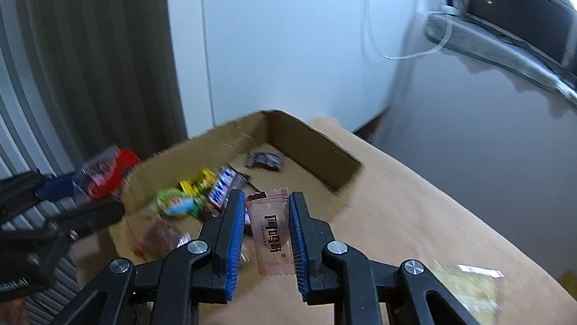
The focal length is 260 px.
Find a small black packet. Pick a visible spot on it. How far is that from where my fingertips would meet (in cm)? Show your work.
Where the fingertips would meet: pixel (265, 204), depth ≈ 12.9 cm
Small black packet: pixel (264, 160), depth ≈ 34.6 cm
Ahead = object depth − fingertip depth = 34.6 − 12.9 = 21.7 cm
Right of the fingertips ≈ 0.1 cm
Down from the fingertips ≈ -0.1 cm
Straight-line distance = √(ahead² + right² + down²) = √(21.7² + 0.1² + (-0.1)²) = 21.7 cm
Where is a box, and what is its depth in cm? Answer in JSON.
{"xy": [304, 137], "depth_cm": 33.7}
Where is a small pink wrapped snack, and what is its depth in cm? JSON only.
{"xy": [272, 233], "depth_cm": 12.0}
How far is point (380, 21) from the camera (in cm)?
47.9
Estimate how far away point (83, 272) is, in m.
0.21
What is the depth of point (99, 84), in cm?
31.7
